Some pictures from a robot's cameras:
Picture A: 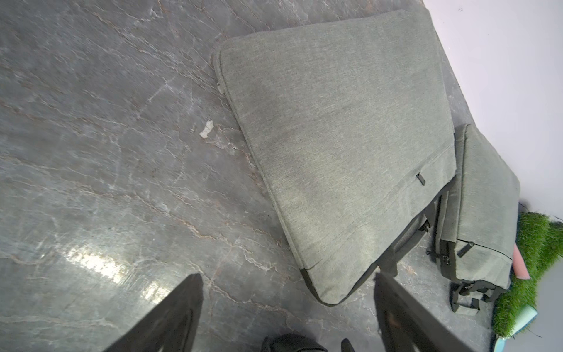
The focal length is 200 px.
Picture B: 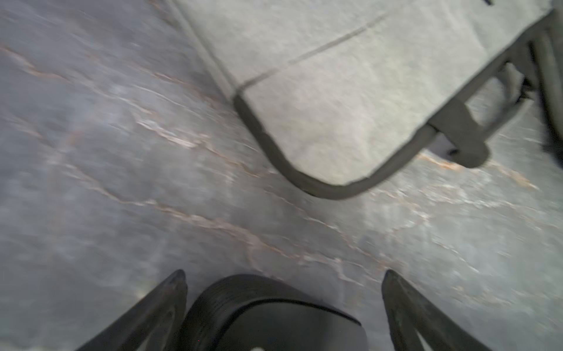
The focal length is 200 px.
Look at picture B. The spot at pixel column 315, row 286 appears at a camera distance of 11.6 centimeters.
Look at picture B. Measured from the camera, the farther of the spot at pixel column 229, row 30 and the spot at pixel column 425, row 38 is the spot at pixel column 425, row 38.
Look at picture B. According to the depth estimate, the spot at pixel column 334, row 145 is 9.7 centimeters from the camera.
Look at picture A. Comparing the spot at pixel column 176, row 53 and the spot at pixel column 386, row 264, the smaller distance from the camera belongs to the spot at pixel column 176, row 53.
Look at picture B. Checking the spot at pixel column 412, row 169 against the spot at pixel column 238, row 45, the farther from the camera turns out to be the spot at pixel column 412, row 169.
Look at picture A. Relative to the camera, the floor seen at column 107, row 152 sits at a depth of 16.4 centimeters.
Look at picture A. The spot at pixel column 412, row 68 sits 31.4 centimeters from the camera.
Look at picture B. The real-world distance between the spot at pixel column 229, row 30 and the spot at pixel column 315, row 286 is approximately 13.8 centimeters.
